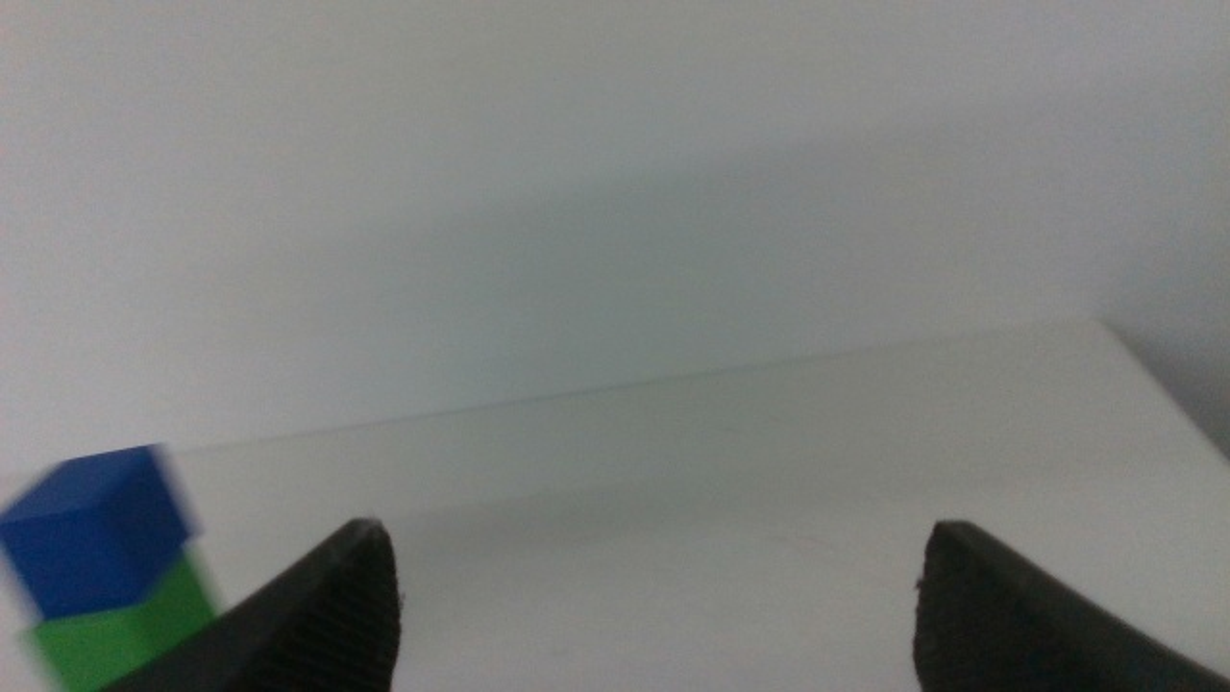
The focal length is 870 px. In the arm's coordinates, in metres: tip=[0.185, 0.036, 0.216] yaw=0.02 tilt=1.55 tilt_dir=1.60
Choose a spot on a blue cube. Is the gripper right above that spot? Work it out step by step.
Blue cube: pixel (97, 531)
Spot straight below the gripper: below the image
Gap right in the image ≈ -0.242 m
Gap up in the image ≈ 0.205 m
Image right, in the arm's axes = (cos(yaw), sin(yaw)) = (cos(0.02), sin(0.02)) = (1.000, 0.020)
Image up, in the arm's axes = (-sin(yaw), cos(yaw)) = (-0.020, 1.000)
Move = gap right * image right + gap up * image up = -0.242 * (1.000, 0.020) + 0.205 * (-0.020, 1.000) = (-0.246, 0.200) m
New position = tip + move = (0.185, 0.036) + (-0.246, 0.200) = (-0.061, 0.236) m
Distance to move = sqrt((-0.246)^2 + 0.200^2) = 0.317 m
Lined up (within 0.02 m)? 0.317 >= 0.02, so no
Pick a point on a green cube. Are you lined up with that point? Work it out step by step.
Green cube: pixel (100, 644)
Spot straight below the gripper: below the image
Gap right in the image ≈ -0.259 m
Gap up in the image ≈ 0.199 m
Image right, in the arm's axes = (cos(yaw), sin(yaw)) = (cos(0.02), sin(0.02)) = (1.000, 0.020)
Image up, in the arm's axes = (-sin(yaw), cos(yaw)) = (-0.020, 1.000)
Move = gap right * image right + gap up * image up = -0.259 * (1.000, 0.020) + 0.199 * (-0.020, 1.000) = (-0.263, 0.194) m
New position = tip + move = (0.185, 0.036) + (-0.263, 0.194) = (-0.078, 0.230) m
Distance to move = sqrt((-0.263)^2 + 0.194^2) = 0.327 m
Lined up (within 0.02 m)? 0.327 >= 0.02, so no
